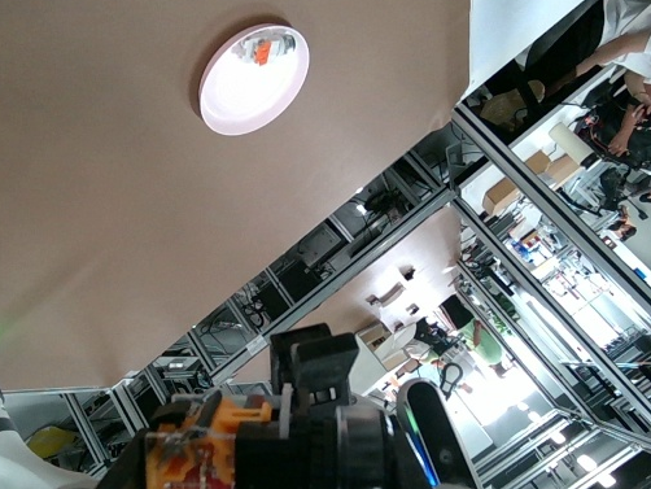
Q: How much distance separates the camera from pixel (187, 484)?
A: 12 centimetres.
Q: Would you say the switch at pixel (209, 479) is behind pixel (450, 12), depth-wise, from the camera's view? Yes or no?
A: No.
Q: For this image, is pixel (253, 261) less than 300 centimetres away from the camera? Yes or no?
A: Yes.
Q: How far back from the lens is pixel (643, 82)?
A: 215 centimetres.
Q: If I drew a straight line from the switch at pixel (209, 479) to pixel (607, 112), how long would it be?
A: 248 centimetres.
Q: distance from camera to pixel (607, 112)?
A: 220 centimetres.
